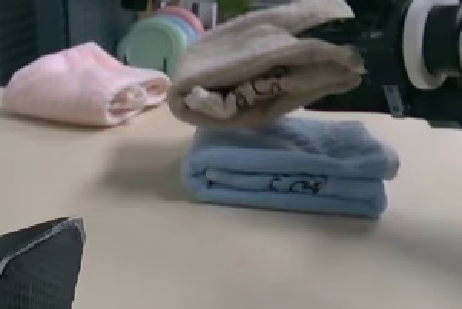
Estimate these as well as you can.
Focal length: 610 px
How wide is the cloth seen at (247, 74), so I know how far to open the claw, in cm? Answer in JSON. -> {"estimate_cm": 12.5}
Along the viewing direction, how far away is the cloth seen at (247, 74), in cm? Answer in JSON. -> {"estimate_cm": 45.0}
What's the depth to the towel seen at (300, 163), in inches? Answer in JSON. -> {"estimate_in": 17.7}
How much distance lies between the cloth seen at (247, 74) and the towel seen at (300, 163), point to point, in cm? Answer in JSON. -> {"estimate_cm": 7.7}
